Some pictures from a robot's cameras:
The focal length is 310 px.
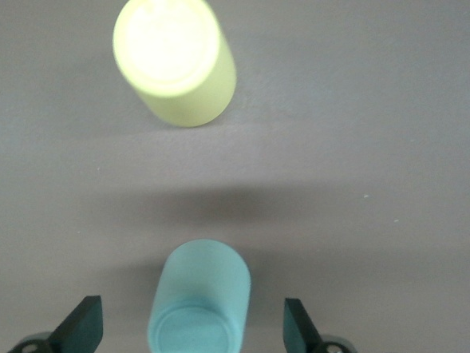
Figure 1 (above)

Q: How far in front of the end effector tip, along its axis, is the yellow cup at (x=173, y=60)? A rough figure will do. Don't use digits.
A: one centimetre
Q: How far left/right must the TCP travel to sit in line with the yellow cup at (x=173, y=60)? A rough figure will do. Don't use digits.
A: left one centimetre
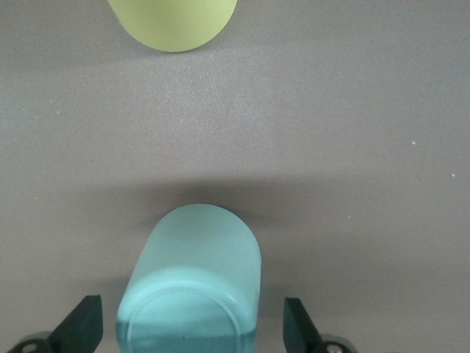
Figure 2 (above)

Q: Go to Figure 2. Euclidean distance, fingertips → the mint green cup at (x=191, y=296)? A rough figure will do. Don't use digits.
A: five centimetres
